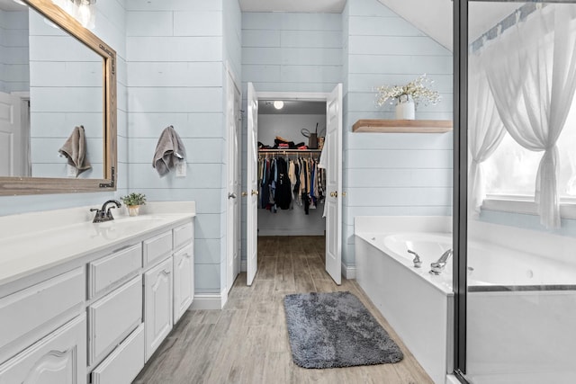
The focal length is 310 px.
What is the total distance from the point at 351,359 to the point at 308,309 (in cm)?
71

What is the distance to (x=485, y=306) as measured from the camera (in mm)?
1327

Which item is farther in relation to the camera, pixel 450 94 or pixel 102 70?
pixel 450 94

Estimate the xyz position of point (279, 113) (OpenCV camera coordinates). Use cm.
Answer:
(-17, -155, 612)

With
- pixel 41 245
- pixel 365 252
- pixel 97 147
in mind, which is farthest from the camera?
pixel 365 252

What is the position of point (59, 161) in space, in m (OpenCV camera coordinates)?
(-1.28, -0.17, 1.73)

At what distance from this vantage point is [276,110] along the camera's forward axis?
5.78m

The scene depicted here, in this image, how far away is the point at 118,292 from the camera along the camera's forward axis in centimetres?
134

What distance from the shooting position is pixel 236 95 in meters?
3.22

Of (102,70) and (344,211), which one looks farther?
(344,211)

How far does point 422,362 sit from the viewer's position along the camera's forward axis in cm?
173

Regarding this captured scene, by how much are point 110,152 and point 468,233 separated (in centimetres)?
227

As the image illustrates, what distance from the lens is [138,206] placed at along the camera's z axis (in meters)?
2.28

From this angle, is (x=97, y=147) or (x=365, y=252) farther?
(x=365, y=252)

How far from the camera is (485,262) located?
134 cm

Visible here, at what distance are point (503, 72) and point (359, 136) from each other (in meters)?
2.12

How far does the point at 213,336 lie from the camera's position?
207cm

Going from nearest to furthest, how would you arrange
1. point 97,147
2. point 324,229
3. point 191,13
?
point 97,147 → point 191,13 → point 324,229

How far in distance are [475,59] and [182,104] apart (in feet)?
6.59

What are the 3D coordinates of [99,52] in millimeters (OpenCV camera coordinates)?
(-1272, -941, 2084)

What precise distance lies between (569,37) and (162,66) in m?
2.47

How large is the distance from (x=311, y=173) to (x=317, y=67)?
2.23m

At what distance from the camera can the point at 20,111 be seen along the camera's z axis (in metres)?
1.49
